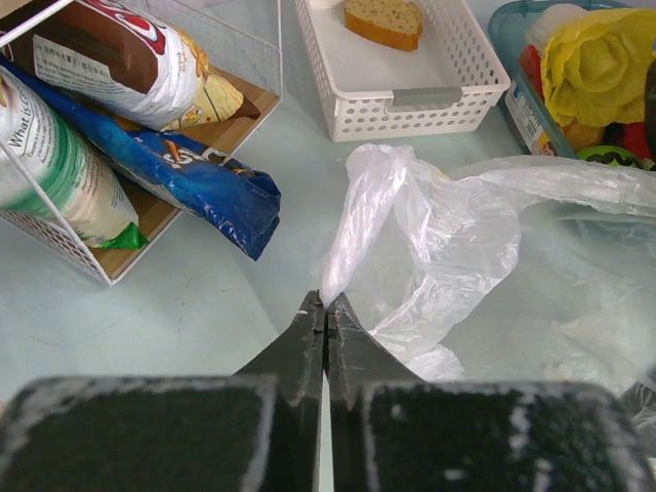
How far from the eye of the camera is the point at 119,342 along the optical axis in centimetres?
39.0

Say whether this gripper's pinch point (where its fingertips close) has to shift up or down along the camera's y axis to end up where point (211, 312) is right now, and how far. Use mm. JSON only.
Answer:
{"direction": "down", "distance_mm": 42}

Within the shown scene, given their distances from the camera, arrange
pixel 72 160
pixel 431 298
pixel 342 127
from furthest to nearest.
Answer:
pixel 342 127, pixel 72 160, pixel 431 298

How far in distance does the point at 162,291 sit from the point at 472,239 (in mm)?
308

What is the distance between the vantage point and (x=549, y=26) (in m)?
0.545

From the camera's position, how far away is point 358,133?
20.46 inches

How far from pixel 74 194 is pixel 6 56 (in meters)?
0.108

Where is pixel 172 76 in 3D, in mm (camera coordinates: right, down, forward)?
(-133, -146, 379)

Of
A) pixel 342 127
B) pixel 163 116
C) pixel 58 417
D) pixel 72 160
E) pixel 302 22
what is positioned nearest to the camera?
pixel 58 417

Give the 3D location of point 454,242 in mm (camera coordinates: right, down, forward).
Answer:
(60, -2, 209)

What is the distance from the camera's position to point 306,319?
11.5 cm

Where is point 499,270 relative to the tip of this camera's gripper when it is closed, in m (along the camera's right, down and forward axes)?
(0.083, -0.008, 0.063)

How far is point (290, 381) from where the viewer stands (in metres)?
0.077

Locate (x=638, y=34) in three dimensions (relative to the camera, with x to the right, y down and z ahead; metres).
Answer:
(0.319, -0.218, 0.445)

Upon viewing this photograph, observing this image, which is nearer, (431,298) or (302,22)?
(431,298)

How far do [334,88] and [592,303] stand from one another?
0.337 m

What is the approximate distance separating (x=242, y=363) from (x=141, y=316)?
0.338 ft

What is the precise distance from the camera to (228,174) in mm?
393

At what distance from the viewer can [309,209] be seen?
0.480 metres

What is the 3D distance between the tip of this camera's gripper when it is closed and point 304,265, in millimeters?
297

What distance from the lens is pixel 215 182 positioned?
0.369 metres

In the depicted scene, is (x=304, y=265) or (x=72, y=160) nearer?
(x=72, y=160)

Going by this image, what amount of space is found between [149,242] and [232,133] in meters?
0.159

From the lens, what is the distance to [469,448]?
31mm

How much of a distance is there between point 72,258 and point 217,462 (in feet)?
1.449

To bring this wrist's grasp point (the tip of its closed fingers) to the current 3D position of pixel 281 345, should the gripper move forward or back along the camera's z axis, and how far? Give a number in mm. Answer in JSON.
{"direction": "back", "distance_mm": 53}

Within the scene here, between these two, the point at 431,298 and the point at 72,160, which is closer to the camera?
the point at 431,298
